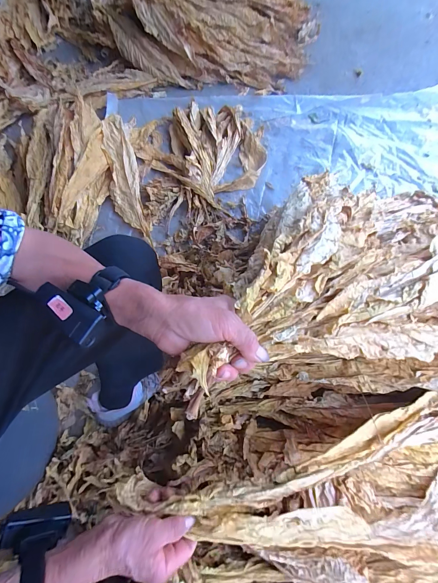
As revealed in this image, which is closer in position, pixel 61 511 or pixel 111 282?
pixel 111 282

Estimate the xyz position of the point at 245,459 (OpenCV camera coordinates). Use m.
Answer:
(0.042, 0.287, 0.515)

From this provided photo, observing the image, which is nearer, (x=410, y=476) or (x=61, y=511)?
(x=61, y=511)

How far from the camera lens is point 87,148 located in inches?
29.55

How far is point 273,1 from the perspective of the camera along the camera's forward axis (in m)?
1.00

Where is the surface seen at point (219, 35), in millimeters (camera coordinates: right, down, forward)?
(1, -1018, 1003)

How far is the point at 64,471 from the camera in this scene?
562 millimetres

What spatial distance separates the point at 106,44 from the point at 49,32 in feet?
1.24

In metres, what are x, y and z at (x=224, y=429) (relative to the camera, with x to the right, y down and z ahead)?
(0.006, 0.240, 0.518)

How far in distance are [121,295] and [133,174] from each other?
26.91 inches

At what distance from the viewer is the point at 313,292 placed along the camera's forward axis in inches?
12.79

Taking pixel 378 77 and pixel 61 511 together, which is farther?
pixel 378 77

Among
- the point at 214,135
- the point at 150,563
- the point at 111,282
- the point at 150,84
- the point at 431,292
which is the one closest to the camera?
the point at 111,282

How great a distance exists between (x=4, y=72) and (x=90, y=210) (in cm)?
89.9

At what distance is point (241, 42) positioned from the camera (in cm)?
100.4

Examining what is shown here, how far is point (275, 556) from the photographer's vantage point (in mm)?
420

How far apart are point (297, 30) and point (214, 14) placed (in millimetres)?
339

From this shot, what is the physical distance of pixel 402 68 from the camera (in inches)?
40.92

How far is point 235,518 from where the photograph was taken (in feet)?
1.20

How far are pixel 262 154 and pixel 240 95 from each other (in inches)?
12.40

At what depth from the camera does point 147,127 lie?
0.91 metres

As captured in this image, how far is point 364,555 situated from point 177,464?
0.940 feet

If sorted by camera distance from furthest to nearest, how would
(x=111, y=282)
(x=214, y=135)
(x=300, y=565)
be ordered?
(x=214, y=135), (x=300, y=565), (x=111, y=282)
